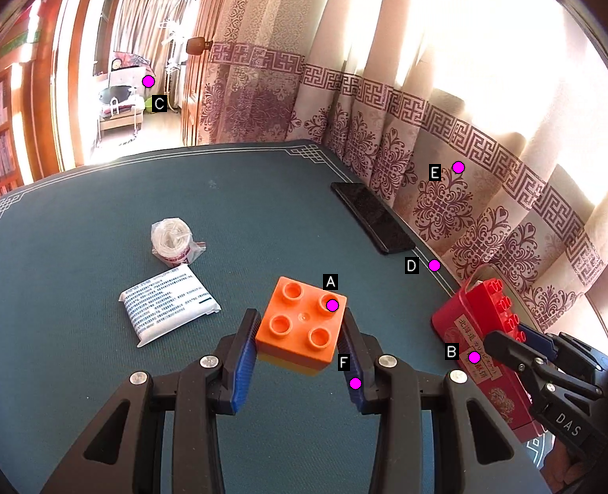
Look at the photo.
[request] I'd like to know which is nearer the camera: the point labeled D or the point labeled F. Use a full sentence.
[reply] From the camera's viewpoint, the closer of the point labeled D and the point labeled F is the point labeled F.
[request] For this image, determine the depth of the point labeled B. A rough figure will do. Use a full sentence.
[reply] The estimated depth of the point labeled B from the camera is 21 centimetres.
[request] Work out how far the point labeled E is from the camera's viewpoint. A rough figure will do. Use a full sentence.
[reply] The depth of the point labeled E is 30 centimetres.
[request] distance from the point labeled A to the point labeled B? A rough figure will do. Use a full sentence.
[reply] The segment joining the point labeled A and the point labeled B has a length of 23 centimetres.
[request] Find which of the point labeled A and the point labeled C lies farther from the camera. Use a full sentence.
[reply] Comparing the point labeled A with the point labeled C, the object at greater depth is the point labeled C.
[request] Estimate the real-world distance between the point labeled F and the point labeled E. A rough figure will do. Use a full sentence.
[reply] Taking depth into account, the point labeled F and the point labeled E are 36 centimetres apart.
